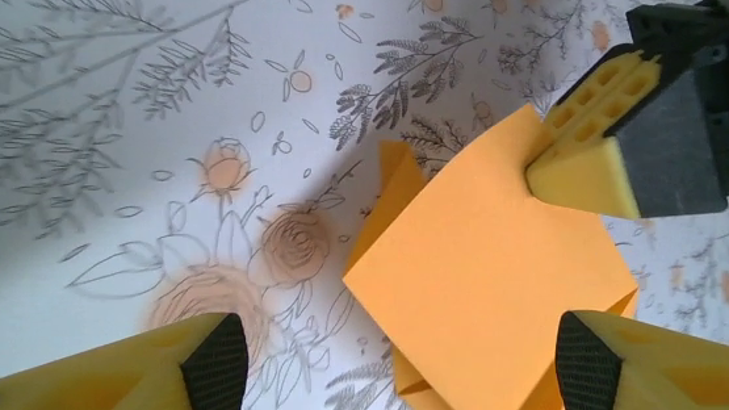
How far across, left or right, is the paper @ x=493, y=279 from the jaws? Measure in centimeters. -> Right by 3.7 cm
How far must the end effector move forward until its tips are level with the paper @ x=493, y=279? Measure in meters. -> About 0.085 m
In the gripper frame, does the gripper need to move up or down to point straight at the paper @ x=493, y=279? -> Down
